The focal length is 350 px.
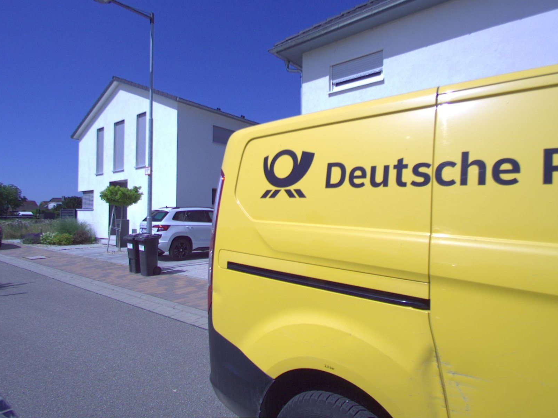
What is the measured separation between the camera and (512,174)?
116 cm

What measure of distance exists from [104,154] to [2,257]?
6715 mm

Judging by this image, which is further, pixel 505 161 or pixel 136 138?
pixel 136 138

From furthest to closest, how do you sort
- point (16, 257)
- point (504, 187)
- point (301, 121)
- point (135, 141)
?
point (135, 141)
point (16, 257)
point (301, 121)
point (504, 187)

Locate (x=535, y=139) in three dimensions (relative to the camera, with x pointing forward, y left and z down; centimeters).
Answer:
(125, -86, -23)

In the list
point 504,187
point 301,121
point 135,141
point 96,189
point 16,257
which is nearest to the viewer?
point 504,187

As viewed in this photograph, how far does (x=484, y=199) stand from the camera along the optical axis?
1288 mm

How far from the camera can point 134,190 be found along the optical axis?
1456cm

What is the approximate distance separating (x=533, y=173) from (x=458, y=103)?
1.09 ft

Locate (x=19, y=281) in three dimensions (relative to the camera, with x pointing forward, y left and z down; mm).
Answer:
(7271, 5730, 1548)

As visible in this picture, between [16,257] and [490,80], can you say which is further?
[16,257]

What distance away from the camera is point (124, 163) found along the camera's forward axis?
15.3 m

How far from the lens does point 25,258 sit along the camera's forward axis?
10795mm

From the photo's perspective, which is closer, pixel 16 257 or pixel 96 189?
pixel 16 257

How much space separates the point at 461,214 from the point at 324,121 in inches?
47.9

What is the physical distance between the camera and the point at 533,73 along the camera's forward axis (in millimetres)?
1239

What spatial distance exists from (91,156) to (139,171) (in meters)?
4.89

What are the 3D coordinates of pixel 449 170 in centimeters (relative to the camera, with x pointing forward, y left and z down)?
(138, -65, -14)

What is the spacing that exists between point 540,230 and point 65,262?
11422 millimetres

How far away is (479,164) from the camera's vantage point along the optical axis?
3.90 feet

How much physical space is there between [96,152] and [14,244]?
18.7 feet

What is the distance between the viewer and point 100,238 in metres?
16.5

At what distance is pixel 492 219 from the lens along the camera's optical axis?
1270mm
